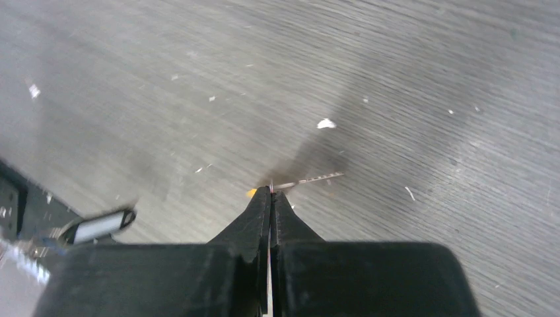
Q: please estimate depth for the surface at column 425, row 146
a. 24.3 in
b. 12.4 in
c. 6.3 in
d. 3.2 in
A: c. 6.3 in
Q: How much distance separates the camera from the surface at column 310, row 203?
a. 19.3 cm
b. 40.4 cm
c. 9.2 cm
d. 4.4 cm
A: a. 19.3 cm
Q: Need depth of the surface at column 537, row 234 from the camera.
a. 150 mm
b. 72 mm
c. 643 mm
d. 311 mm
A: a. 150 mm
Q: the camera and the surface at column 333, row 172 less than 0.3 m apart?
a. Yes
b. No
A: a. Yes
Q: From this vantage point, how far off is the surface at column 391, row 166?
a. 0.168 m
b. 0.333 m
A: a. 0.168 m
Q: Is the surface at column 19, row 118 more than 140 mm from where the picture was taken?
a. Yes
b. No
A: a. Yes
